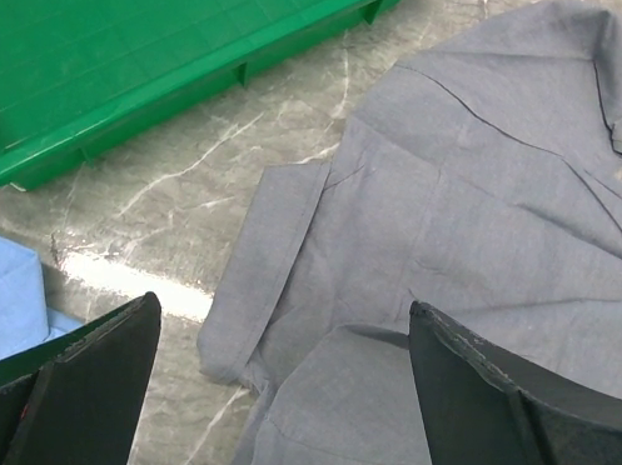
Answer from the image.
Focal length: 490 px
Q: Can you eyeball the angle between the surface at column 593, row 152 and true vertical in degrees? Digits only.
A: 85
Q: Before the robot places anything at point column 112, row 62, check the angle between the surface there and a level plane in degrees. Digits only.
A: 0
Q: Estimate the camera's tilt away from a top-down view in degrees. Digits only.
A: 20
